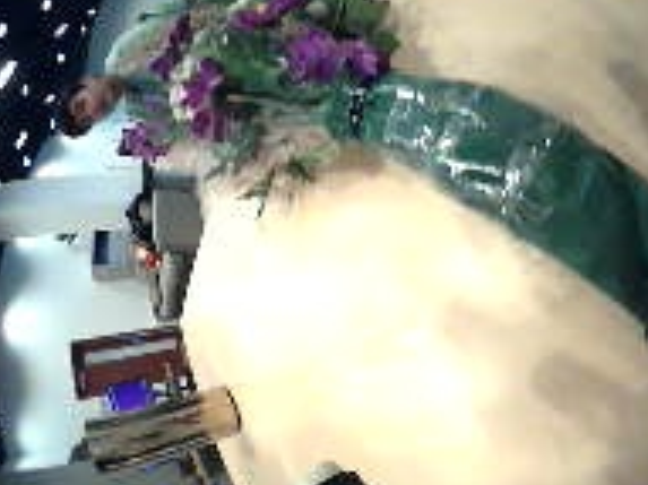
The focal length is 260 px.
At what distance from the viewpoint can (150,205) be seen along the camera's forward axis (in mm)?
3071

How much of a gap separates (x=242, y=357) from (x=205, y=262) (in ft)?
0.79

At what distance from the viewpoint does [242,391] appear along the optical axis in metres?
0.38

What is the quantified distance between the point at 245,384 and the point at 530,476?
0.40 m

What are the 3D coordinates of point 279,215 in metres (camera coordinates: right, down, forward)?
(-0.049, -0.031, 0.288)

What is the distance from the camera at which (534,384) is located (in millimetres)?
91

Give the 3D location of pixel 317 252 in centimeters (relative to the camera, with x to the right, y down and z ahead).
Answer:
(-0.6, 0.9, 23.4)

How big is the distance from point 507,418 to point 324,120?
18.3cm

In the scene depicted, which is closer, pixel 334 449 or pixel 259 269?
pixel 334 449

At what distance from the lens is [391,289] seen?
0.17m

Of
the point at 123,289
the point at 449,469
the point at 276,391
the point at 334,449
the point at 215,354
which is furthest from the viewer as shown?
the point at 123,289

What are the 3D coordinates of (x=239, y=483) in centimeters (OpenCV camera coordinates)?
(-25.0, 60.9, 47.5)

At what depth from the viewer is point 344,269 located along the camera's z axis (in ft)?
0.68

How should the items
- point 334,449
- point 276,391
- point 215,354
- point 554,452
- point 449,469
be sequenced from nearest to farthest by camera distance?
point 554,452
point 449,469
point 334,449
point 276,391
point 215,354

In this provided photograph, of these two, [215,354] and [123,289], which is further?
[123,289]

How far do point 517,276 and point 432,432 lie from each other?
11.6 centimetres

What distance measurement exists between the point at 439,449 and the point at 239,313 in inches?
12.94

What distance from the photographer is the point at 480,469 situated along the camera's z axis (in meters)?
0.10

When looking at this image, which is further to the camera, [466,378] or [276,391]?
[276,391]

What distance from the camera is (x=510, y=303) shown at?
0.355ft

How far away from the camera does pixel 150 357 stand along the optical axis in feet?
10.96

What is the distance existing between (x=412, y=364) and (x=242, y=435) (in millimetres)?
446

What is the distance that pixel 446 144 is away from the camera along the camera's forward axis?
0.07 m
